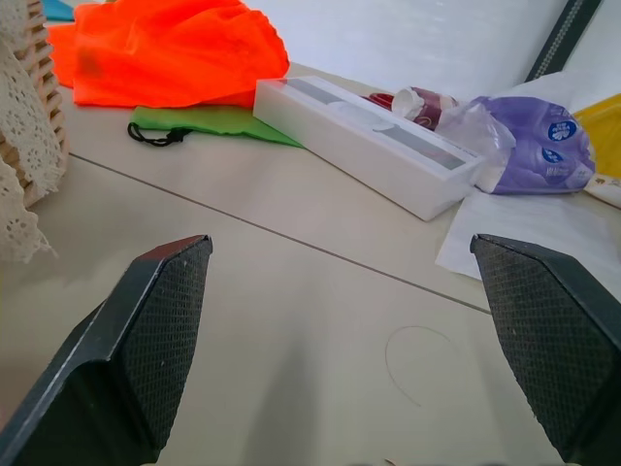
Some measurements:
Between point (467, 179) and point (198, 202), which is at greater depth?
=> Point (467, 179).
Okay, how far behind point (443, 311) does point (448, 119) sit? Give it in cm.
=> ~13.3 centimetres.
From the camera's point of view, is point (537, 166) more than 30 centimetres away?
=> Yes.
